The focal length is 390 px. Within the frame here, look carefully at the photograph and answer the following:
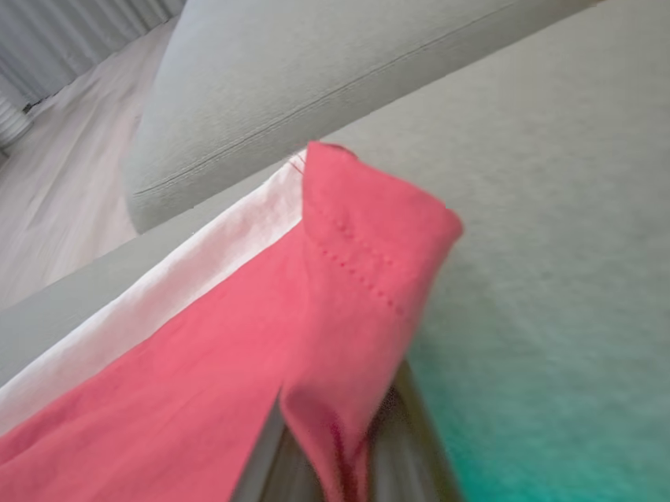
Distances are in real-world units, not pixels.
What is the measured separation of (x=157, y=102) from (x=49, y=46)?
3339mm

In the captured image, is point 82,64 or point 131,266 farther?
point 82,64

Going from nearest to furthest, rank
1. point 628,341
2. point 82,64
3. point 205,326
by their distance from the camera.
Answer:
point 628,341 < point 205,326 < point 82,64

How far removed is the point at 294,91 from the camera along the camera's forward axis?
0.397 meters

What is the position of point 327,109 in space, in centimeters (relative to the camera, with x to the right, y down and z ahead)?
(-0.7, -14.1, 39.8)

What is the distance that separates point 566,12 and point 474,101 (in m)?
0.263

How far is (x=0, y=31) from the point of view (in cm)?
280.6

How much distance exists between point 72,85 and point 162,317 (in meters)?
3.569

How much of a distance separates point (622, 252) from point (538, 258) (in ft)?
0.079

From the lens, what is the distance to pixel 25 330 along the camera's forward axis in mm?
254

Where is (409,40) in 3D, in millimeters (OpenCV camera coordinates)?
(71, -200, 377)

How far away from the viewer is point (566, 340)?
10.7 cm

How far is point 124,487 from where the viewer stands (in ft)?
0.347

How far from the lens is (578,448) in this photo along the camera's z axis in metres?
0.090

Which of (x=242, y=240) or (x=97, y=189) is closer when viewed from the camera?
(x=242, y=240)

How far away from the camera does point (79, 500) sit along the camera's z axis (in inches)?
4.34

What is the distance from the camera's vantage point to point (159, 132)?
455mm

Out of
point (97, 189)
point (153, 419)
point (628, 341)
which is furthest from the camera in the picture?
point (97, 189)

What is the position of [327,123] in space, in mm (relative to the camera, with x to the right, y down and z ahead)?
(-8, -129, 405)

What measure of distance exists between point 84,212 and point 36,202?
481mm

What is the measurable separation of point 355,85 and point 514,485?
14.57 inches

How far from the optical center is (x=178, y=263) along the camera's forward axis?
0.172 metres

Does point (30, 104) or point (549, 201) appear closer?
point (549, 201)
